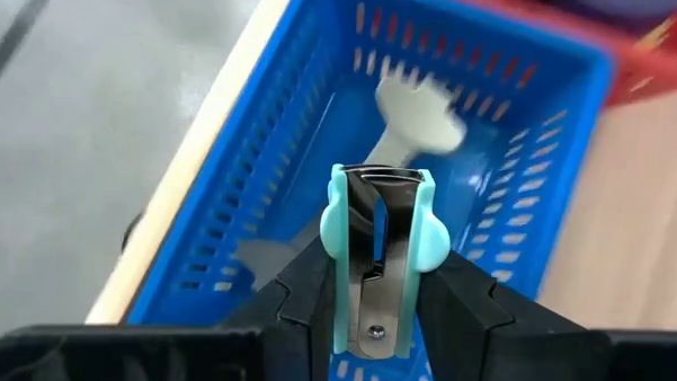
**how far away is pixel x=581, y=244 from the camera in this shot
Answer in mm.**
165 mm

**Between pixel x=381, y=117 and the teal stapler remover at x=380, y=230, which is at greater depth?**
Pixel x=381, y=117

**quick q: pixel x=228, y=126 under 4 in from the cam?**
No

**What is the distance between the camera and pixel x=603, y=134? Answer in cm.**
17.5 cm

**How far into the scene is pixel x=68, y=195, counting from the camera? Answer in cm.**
112.3 cm

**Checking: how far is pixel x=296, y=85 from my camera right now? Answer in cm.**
15.4 cm

